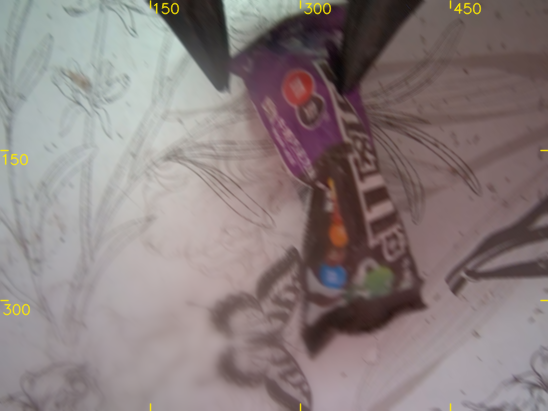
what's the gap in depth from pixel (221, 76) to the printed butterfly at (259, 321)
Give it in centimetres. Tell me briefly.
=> It's 3 centimeters farther away.
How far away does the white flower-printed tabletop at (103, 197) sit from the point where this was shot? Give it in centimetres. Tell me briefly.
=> It's about 13 centimeters away.
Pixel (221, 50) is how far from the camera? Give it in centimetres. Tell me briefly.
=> 9 centimeters from the camera.
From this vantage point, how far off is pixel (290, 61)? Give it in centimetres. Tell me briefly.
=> Pixel (290, 61) sits about 8 centimeters away.
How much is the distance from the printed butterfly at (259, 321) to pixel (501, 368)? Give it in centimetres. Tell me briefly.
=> The distance is about 12 centimeters.
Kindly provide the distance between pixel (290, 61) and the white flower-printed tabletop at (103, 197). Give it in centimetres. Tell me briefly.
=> I'd say 11 centimeters.
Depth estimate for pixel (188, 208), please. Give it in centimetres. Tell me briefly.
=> About 12 centimeters from the camera.
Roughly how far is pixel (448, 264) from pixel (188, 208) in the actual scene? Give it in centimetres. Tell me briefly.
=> Around 13 centimeters, point to point.
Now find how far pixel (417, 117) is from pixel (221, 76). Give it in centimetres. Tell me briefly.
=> I get 9 centimeters.
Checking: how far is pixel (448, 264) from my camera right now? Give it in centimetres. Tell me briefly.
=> 11 centimeters or so.
